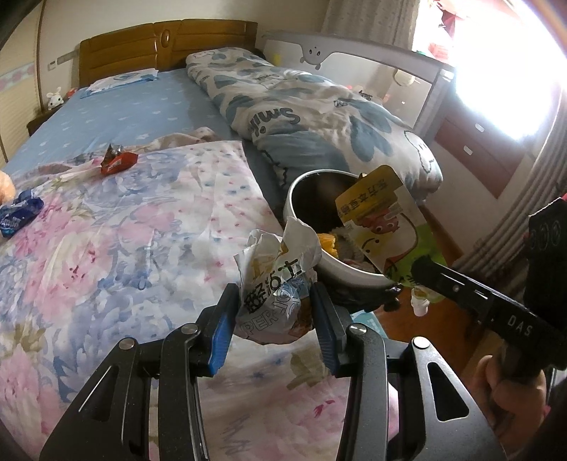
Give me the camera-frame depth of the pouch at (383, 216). I'd say 12.7 cm.
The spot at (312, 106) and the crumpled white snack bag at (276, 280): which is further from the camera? My answer is the spot at (312, 106).
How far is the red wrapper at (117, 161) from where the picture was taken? Roughly 27.2 cm from the viewpoint.
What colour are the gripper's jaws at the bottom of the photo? The gripper's jaws are black.
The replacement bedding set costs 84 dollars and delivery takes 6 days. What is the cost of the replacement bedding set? The replacement bedding set costs 84 dollars.
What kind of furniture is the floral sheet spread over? The floral sheet is spread over a bed.
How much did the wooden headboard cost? I can't tell from the photo what the headboard cost.
